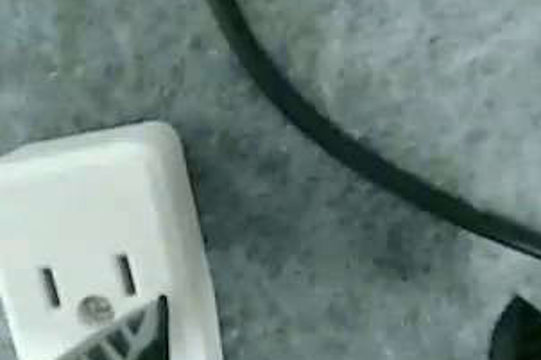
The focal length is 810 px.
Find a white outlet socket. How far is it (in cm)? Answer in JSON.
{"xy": [94, 255], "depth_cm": 12.8}
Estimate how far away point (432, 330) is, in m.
0.139
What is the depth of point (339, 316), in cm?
14.1
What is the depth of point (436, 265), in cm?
13.6
